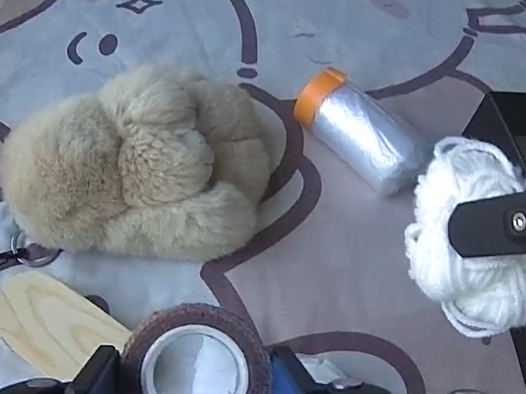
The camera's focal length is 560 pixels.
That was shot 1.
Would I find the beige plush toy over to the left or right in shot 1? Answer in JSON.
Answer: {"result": "left"}
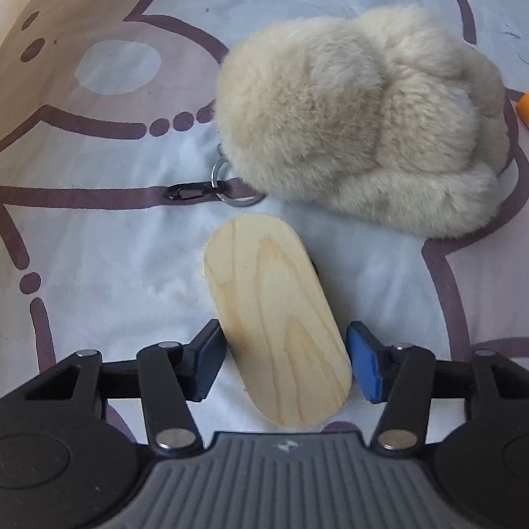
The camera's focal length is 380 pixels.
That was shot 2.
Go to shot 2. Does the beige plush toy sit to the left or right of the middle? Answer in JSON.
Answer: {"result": "right"}
